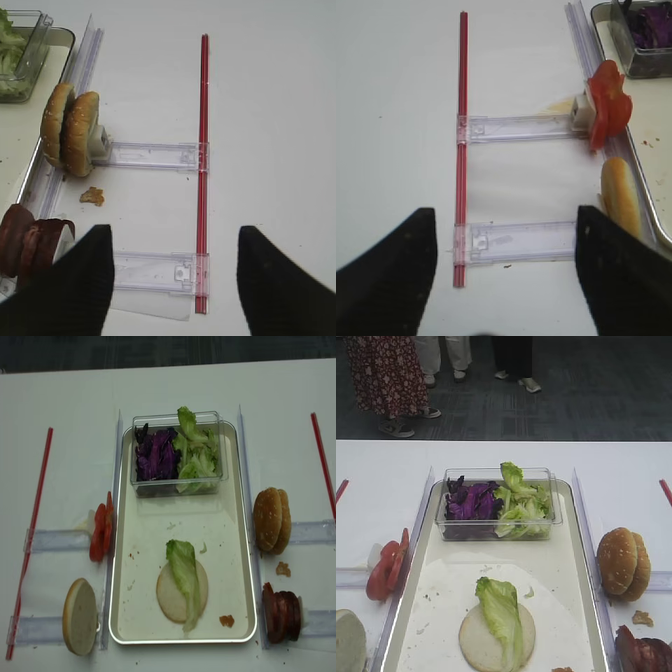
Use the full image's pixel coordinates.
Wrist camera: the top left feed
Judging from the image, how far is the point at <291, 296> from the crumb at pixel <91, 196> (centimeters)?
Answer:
About 31.9 cm.
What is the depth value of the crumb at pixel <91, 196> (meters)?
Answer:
About 0.376 m.
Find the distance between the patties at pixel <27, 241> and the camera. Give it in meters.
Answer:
About 0.288 m.
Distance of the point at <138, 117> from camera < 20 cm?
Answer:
No.
